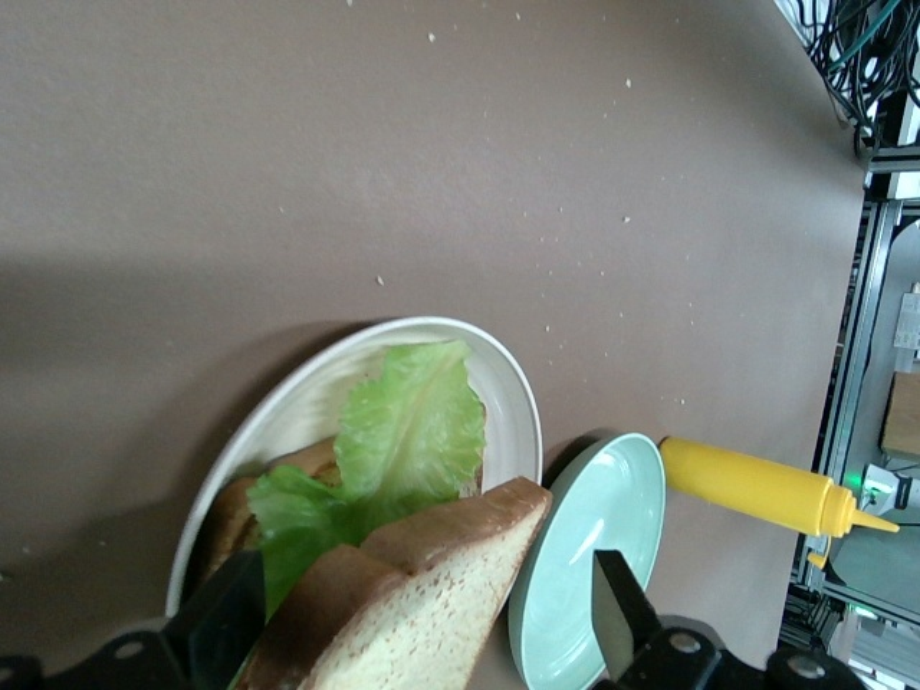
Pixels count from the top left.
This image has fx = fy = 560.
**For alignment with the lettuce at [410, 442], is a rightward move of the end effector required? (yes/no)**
No.

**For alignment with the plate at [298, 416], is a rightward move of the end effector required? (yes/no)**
No.

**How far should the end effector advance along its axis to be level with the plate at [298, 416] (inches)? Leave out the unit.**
2.0

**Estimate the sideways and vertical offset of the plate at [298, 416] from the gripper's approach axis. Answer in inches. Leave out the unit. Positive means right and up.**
[-2.1, 1.3]

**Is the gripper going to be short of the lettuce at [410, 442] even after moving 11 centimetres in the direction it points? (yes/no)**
No.

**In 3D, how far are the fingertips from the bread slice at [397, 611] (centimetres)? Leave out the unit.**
2.1

